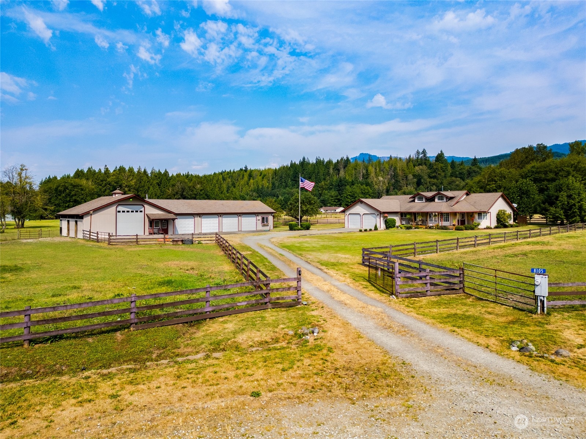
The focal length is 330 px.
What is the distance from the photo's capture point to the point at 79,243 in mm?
34656

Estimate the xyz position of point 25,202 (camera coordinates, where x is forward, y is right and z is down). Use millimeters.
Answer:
(60406, -49795, -3233)

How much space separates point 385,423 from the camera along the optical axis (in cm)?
598

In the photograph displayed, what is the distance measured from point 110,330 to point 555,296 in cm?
1649

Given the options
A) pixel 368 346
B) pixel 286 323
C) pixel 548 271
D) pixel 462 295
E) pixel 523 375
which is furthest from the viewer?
pixel 548 271

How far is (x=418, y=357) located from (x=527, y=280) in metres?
12.1

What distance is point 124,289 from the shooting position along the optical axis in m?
15.6

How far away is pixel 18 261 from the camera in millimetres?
22203

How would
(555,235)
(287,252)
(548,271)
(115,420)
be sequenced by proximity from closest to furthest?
(115,420)
(548,271)
(287,252)
(555,235)

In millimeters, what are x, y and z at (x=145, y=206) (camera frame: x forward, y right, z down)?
(43125, -19512, -1774)

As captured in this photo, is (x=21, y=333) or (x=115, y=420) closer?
(x=115, y=420)

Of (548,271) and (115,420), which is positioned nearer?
(115,420)

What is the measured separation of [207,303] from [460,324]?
898 centimetres

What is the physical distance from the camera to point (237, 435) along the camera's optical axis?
5.62m

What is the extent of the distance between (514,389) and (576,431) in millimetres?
1366

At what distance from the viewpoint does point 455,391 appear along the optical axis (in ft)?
23.1

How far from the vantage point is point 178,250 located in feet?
98.0

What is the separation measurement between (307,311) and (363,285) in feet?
17.5

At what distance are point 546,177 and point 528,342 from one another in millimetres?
67743

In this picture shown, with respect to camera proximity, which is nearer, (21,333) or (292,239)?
(21,333)

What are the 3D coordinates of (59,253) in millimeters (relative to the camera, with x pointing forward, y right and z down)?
(26359, -18907, 2777)

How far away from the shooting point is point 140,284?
16516 millimetres

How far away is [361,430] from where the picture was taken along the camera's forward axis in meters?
5.78
